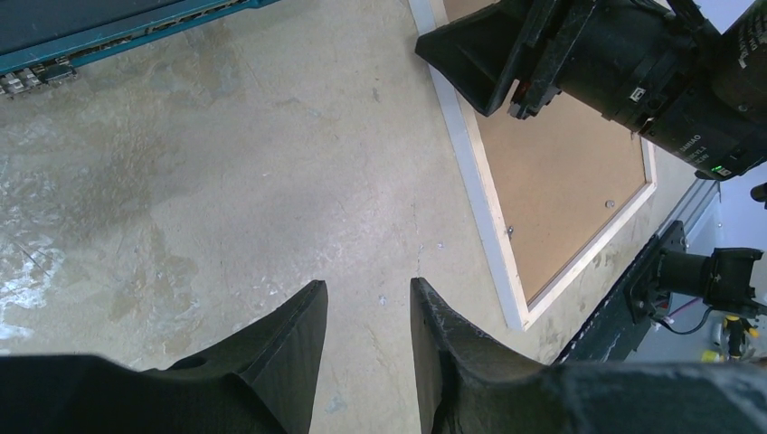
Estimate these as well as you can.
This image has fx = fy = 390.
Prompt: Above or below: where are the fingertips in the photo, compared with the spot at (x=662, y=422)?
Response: above

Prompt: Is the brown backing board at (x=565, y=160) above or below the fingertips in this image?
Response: above

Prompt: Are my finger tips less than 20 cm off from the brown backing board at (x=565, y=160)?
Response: no

